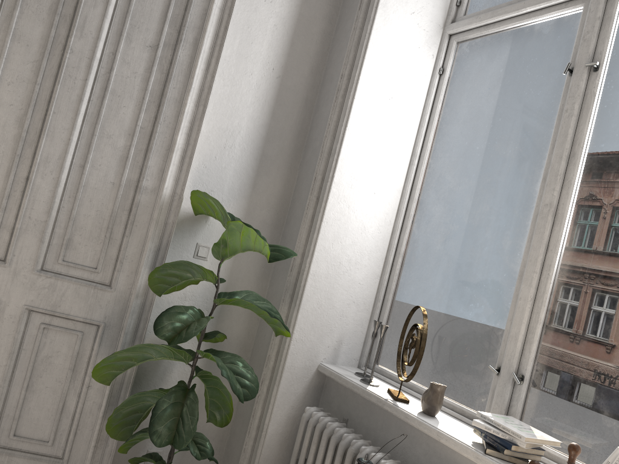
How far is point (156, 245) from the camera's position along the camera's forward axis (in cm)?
263

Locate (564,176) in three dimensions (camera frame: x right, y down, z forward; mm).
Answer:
(1042, -247, 2186)

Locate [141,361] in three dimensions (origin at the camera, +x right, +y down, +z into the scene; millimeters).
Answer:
(-750, 559, 2398)

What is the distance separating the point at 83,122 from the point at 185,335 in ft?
3.92

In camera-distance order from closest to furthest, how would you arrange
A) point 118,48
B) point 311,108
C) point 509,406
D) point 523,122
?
point 509,406, point 523,122, point 118,48, point 311,108

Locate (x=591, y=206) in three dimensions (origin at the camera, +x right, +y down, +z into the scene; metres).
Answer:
(1.10, -0.12, 2.08)

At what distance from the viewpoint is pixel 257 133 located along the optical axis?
285cm

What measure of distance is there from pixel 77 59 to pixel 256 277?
140cm

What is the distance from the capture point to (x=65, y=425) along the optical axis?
8.45ft

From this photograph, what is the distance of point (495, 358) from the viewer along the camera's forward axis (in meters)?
2.27

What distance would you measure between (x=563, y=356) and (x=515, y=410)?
0.29 meters

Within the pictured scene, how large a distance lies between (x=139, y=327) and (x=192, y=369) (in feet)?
1.33

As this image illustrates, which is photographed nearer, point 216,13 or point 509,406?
point 509,406

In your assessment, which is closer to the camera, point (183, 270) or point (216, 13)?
point (183, 270)

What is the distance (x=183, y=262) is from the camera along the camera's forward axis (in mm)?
2463

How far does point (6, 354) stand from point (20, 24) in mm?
1563

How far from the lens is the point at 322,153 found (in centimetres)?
277

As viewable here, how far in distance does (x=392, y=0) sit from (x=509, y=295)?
5.29 ft

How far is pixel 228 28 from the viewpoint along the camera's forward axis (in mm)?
2662

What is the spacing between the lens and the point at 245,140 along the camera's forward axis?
9.26 feet

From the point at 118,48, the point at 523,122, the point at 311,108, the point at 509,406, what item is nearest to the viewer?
the point at 509,406

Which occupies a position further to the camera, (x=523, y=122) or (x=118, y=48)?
(x=118, y=48)

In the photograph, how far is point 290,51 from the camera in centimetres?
291
